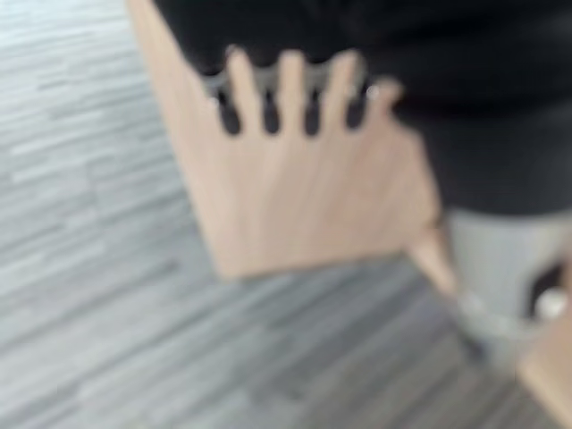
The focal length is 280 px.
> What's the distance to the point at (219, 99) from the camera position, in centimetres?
Roughly 11.8 centimetres.
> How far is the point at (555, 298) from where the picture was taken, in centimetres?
Approximately 8.5 centimetres.
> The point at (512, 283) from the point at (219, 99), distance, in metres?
It's about 0.125 metres.
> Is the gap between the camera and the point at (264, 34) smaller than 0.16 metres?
yes
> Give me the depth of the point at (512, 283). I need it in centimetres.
Maybe 8.5 centimetres.
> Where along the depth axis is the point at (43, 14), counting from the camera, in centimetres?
115.1 centimetres, roughly.
